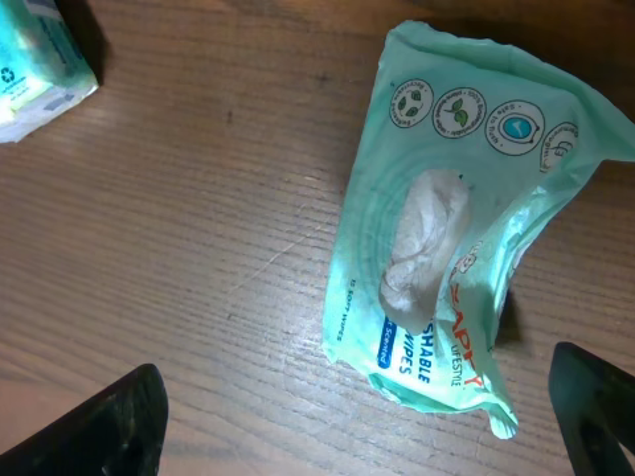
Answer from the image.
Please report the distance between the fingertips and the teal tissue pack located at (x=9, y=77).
15.3 centimeters.
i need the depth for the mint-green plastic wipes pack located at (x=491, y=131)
10.9 centimeters.
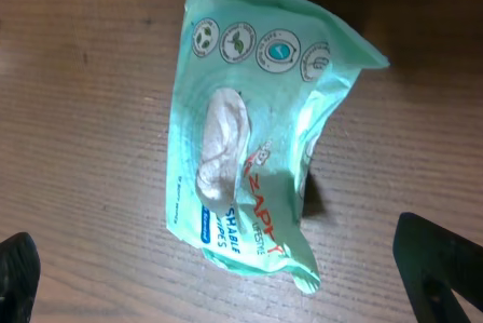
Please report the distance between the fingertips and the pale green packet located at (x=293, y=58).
6.5 centimeters.
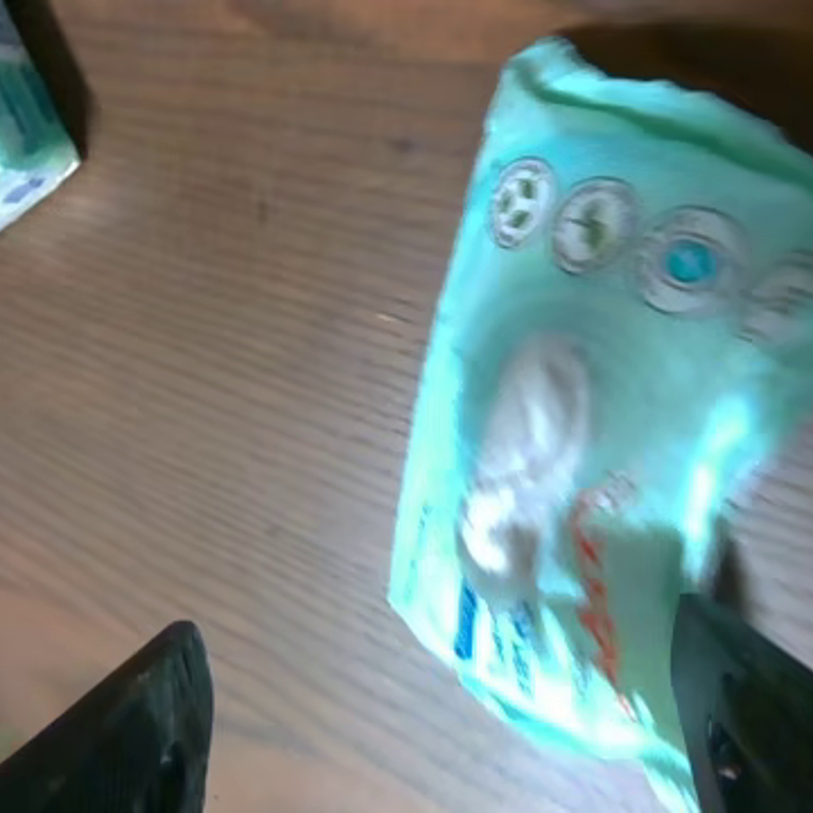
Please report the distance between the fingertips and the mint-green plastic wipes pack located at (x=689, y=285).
6.1 centimeters.
